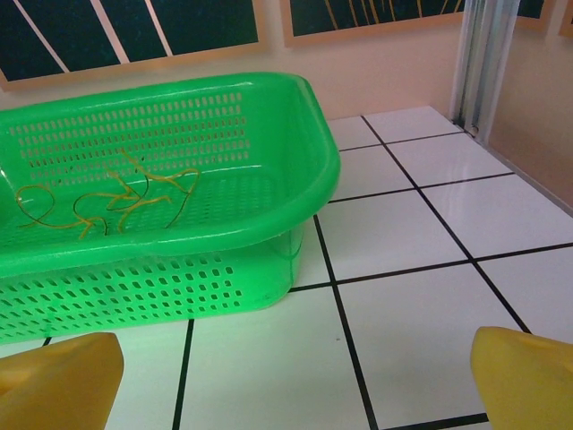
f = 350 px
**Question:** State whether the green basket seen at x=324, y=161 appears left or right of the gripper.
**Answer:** right

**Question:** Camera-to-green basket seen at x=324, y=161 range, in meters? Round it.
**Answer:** 0.19

